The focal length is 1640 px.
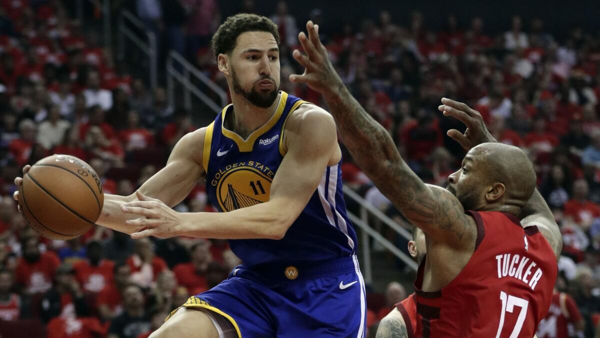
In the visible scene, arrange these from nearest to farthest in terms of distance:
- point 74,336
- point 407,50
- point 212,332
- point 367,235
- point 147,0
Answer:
1. point 212,332
2. point 74,336
3. point 367,235
4. point 147,0
5. point 407,50

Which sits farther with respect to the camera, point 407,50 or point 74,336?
point 407,50

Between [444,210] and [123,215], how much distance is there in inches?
86.9

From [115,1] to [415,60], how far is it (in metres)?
6.34

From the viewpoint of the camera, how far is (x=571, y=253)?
21453 mm

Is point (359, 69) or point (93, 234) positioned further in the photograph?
point (359, 69)

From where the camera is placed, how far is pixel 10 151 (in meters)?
20.2

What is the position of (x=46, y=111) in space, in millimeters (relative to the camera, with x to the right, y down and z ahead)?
(-3383, -760, 21875)

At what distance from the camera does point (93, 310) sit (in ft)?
54.8

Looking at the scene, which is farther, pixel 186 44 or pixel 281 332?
pixel 186 44

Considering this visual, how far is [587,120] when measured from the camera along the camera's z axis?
28578 millimetres

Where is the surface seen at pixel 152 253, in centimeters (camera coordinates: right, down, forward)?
(-162, 93, 1797)

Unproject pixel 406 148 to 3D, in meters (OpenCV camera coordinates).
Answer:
(1.60, -0.31, 24.66)

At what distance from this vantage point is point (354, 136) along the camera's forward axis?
6.27 meters

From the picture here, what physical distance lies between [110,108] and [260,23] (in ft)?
46.9

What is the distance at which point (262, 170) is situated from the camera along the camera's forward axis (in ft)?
26.5

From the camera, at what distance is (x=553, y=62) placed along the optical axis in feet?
111

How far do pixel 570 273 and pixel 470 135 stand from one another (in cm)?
1260

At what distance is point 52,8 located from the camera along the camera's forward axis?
2808 cm

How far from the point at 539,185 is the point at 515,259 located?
17958 mm

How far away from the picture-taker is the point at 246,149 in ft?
27.0

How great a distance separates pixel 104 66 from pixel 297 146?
18.1 metres

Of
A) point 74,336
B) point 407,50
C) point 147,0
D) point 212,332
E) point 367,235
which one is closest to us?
point 212,332
